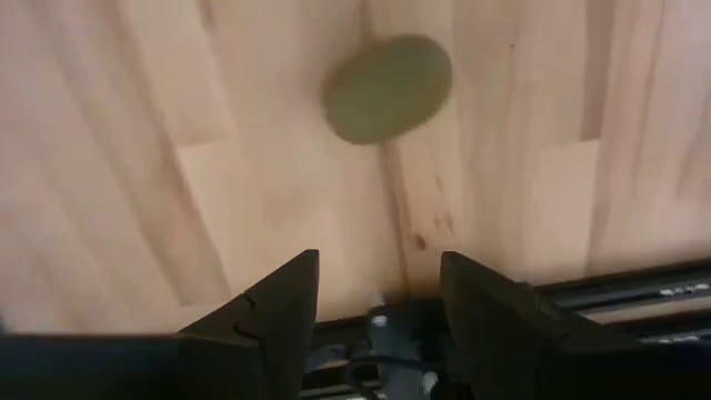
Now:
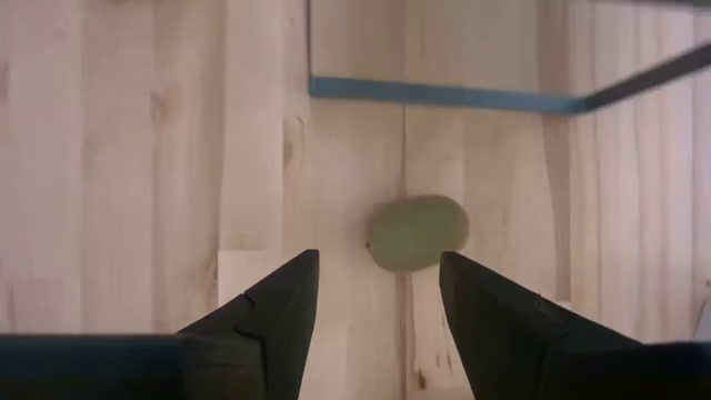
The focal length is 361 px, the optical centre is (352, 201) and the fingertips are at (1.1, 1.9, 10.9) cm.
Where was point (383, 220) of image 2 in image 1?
[344, 83]
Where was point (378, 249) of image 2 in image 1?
[341, 124]
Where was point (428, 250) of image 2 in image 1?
[405, 113]
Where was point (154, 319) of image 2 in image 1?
[139, 222]
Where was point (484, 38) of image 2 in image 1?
out of view
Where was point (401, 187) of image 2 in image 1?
[365, 22]
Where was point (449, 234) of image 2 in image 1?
[428, 87]
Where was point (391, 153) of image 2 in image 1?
out of view
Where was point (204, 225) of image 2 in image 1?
[145, 118]
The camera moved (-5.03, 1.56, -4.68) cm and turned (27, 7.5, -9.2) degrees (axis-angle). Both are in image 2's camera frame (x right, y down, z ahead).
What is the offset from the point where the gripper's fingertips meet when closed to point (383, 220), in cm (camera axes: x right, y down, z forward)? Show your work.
Match in image 1: (344, 83)
Lens distortion: small
Without the rotation = (344, 83) rotated by (-27, -7.5, 9.2) degrees = (302, 253)
Parallax in x = 302 - 383 = -81 px
Pixels from centre = 302 - 352 = -50 px
Depth = (focal length * move right - pixels from centre * move ahead) / parallax = (361 * (-5.03) - (-50) * (-4.68)) / (-81) = (-1815.83 - 234) / (-81) = -2049.83 / (-81) = 25.3 cm
Right of the camera = (x - centre x) * depth / focal length = (383 - 352) * 25.3 / 361 = 2.2 cm
Down from the camera = (y - centre y) * depth / focal length = (220 - 201) * 25.3 / 361 = 1.3 cm
Offset = (right, down, depth) - fingertips = (2.2, 1.3, 25.3) - (1.1, 1.9, 10.9) = (1.1, -0.6, 14.4) cm
Between the fingers? no
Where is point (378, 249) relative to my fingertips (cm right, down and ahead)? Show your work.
Match in image 1: (341, 124)
Lens distortion: small
Without the rotation = (341, 124) rotated by (-27, -7.5, 9.2) degrees = (291, 292)
Parallax in x = 291 - 378 = -87 px
Pixels from centre = 291 - 352 = -61 px
Depth = (focal length * move right - pixels from centre * move ahead) / parallax = (361 * (-5.03) - (-61) * (-4.68)) / (-87) = (-1815.83 - 285.48) / (-87) = -2101.31 / (-87) = 24.2 cm
Right of the camera = (x - centre x) * depth / focal length = (378 - 352) * 24.2 / 361 = 1.7 cm
Down from the camera = (y - centre y) * depth / focal length = (249 - 201) * 24.2 / 361 = 3.2 cm
Offset = (right, down, depth) - fingertips = (1.7, 3.2, 24.2) - (1.1, 1.9, 10.9) = (0.6, 1.3, 13.3) cm
Between the fingers? no
